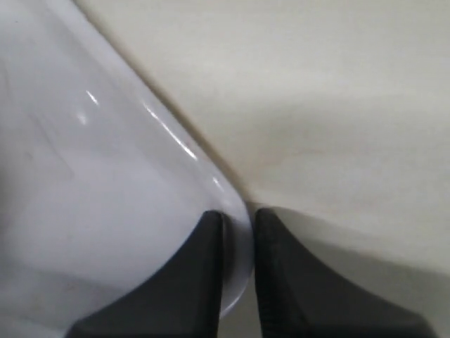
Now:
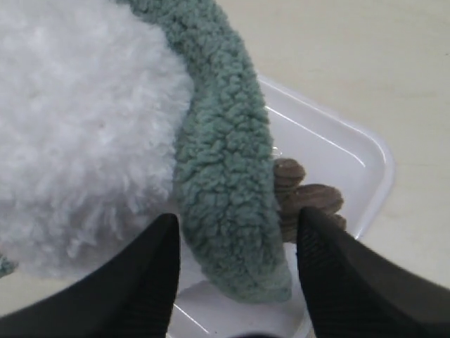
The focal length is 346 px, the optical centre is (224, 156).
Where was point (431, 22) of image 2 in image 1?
out of view
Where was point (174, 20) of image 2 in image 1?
out of view
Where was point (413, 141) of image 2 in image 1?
[377, 41]
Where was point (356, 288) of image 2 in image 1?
on the gripper
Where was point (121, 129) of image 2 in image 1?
out of view
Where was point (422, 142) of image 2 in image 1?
[396, 42]
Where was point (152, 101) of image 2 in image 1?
out of view
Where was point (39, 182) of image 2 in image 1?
out of view
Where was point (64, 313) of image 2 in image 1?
on the gripper
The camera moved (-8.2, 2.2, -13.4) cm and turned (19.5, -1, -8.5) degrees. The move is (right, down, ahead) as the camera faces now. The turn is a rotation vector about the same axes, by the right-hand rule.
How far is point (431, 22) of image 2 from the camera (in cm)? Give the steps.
In image 1: out of view, so can't triangulate
Depth by eye ≈ 27.9 cm
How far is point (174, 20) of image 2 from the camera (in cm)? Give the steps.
In image 1: out of view, so can't triangulate
Depth by eye ≈ 12.8 cm
